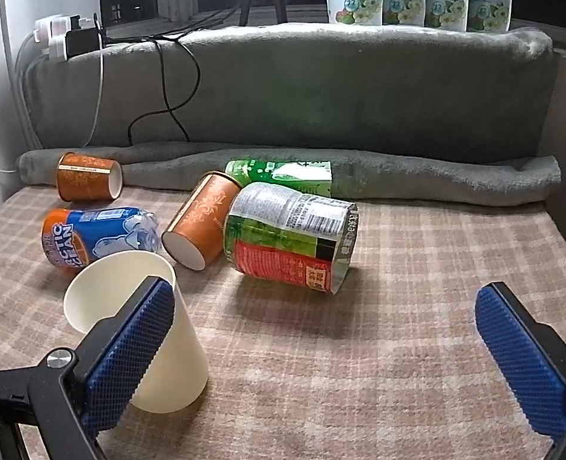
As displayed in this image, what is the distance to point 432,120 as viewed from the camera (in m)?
0.407

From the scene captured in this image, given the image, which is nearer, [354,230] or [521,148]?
[354,230]

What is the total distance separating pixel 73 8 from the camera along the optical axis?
604 mm

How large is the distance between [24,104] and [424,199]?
673mm

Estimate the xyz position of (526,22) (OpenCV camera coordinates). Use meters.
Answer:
(0.780, -0.651, 0.842)

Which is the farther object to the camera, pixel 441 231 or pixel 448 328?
pixel 441 231

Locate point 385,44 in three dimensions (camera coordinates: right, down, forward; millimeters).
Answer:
(115, -210, 368)

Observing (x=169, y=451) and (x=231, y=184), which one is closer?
(x=169, y=451)

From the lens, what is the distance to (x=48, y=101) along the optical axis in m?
0.508

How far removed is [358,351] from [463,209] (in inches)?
9.15

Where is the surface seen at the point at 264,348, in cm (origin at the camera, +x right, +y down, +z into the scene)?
(-1.5, 9.2, 27.2)

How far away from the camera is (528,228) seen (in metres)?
0.346

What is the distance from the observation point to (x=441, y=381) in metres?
0.226

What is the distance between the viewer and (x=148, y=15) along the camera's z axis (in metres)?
1.014

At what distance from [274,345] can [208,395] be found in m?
0.066

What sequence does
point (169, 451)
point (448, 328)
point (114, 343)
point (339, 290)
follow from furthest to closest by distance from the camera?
point (339, 290) → point (448, 328) → point (169, 451) → point (114, 343)

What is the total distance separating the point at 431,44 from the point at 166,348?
1.309 feet

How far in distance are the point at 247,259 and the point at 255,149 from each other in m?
0.203

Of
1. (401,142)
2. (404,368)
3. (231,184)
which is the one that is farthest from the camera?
(401,142)

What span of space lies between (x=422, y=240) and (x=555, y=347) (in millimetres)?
304

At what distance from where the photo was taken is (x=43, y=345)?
27.0 centimetres

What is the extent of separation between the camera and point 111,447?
201 millimetres

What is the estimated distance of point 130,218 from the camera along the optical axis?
0.322 metres
